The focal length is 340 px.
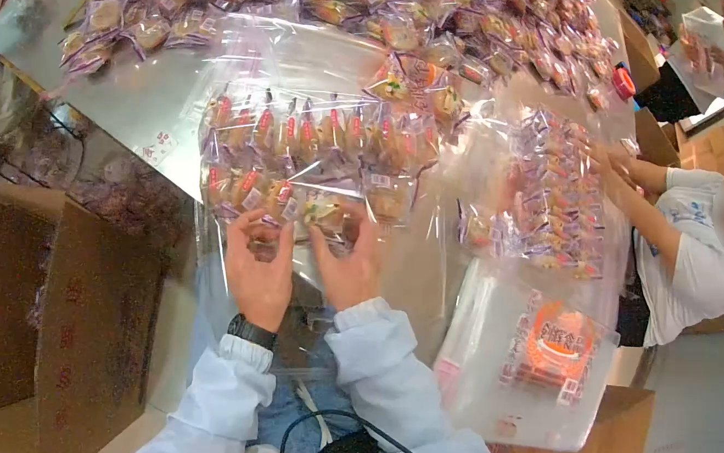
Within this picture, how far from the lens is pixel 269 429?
1.311ft

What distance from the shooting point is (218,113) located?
39.5 cm

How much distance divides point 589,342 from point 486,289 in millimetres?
284

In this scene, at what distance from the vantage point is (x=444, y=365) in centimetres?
44.7

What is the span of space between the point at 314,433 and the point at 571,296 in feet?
1.702

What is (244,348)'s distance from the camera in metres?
0.334

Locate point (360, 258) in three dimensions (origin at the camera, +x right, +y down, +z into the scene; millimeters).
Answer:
(-1, 38, 410)

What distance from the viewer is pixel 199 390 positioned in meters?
0.292

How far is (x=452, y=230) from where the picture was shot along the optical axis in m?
0.524

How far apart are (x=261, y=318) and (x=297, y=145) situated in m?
0.225

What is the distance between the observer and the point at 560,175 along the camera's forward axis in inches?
21.41

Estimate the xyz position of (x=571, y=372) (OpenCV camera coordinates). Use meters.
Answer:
(0.407, 0.252, 0.501)

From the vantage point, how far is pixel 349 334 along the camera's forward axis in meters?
0.378

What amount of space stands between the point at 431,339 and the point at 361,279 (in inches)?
6.54

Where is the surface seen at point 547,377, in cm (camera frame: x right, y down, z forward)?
(33.7, 24.7, 48.6)

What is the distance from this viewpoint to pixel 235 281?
0.360 metres

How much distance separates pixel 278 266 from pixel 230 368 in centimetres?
12.8
